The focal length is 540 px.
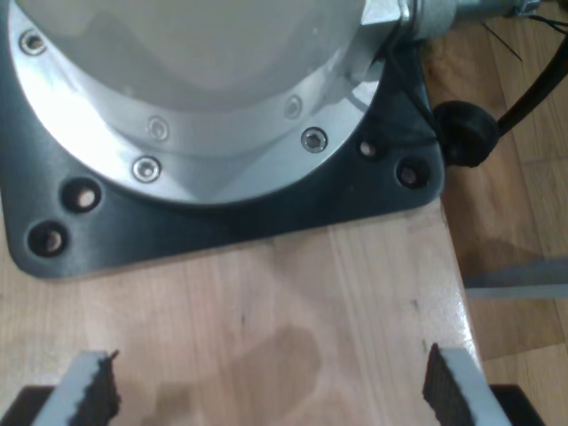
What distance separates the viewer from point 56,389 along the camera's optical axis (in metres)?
0.110

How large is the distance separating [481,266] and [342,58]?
999 mm

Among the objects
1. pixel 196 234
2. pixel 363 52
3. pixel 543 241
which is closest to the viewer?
pixel 363 52

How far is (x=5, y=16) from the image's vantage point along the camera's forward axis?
0.088 m

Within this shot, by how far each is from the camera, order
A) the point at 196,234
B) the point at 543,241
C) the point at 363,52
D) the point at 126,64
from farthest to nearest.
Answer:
the point at 543,241, the point at 196,234, the point at 363,52, the point at 126,64

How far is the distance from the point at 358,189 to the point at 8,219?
0.372 feet

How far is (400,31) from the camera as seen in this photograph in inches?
5.57

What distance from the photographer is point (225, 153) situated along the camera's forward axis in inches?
5.19

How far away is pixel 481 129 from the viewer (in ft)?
0.619

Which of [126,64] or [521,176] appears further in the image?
[521,176]

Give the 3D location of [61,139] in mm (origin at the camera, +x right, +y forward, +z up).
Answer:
(-67, 164, 23)

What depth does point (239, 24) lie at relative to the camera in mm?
74

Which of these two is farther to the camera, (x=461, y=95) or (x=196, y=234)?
(x=461, y=95)

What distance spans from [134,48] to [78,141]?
0.094 metres

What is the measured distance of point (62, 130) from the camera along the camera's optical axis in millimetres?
165

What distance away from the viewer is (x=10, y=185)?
6.78 inches

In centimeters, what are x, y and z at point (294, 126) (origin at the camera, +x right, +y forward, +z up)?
(0.2, 12.8, 2.1)

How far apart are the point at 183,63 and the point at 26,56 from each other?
0.358ft

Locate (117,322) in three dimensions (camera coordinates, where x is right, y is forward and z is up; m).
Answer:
(-0.054, 0.177, -0.034)

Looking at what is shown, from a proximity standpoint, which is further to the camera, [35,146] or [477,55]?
[477,55]

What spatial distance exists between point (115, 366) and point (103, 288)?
2.5 centimetres

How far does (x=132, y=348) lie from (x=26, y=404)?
0.066 metres

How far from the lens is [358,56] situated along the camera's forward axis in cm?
11.5
